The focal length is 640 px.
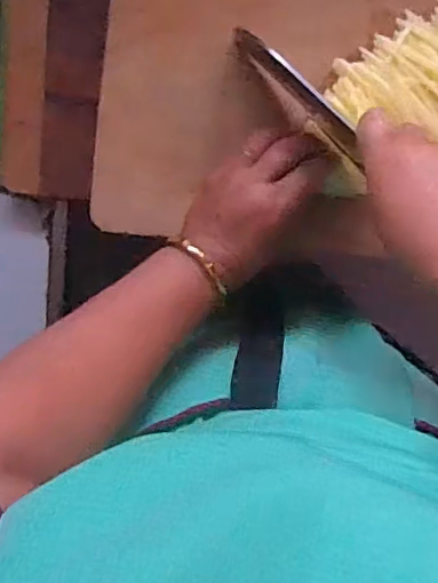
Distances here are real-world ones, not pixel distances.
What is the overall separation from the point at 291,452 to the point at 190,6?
34.8 centimetres

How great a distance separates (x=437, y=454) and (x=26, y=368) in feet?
0.745

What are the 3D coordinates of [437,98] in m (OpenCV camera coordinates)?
(0.160, -0.141, 0.449)

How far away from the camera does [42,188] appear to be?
1.860ft

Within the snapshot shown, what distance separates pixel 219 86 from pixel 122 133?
81mm

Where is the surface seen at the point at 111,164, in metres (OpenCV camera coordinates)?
(-0.080, -0.097, 0.490)

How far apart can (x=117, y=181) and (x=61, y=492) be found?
0.945ft

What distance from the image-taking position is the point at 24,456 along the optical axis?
0.334 meters

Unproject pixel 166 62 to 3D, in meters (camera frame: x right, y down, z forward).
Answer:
(-0.039, -0.173, 0.479)

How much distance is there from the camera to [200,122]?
488 mm

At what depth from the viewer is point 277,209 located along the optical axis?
17.15 inches

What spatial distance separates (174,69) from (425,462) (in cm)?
33.2

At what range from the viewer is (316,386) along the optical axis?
415mm

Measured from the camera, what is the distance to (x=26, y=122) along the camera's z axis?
0.545 meters

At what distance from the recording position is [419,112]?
0.452 metres

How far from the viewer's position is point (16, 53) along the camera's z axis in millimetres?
534

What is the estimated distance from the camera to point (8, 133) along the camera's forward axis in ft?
1.809
